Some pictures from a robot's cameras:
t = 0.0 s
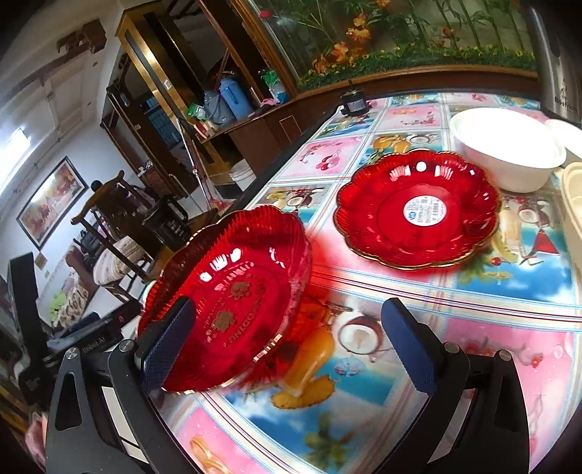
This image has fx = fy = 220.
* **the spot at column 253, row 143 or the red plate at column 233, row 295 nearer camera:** red plate at column 233, row 295
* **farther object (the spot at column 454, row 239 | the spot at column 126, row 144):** spot at column 126, row 144
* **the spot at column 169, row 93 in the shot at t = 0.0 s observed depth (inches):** 61.4
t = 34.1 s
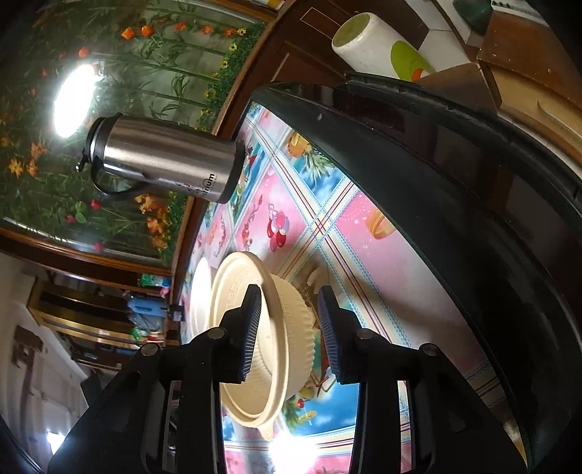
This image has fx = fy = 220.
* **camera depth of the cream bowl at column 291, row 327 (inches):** 5.0
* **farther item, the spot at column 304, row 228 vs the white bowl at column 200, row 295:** white bowl at column 200, row 295
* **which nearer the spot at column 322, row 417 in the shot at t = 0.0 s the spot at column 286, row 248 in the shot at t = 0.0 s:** spot at column 322, row 417 in the shot at t = 0.0 s
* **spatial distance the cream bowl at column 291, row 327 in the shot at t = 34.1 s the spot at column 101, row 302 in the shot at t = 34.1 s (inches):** 107.0
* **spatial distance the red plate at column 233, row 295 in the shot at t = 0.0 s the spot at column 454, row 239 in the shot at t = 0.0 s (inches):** 8.7
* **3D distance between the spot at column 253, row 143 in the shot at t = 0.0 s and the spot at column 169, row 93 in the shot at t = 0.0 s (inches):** 42.7
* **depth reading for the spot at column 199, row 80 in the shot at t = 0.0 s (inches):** 64.0
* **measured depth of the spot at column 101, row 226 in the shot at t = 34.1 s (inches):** 45.3
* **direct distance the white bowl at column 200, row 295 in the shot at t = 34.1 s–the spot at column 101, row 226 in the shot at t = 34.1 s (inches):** 55.5
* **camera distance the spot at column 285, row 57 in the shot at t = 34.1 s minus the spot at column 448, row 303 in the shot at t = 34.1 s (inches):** 30.5
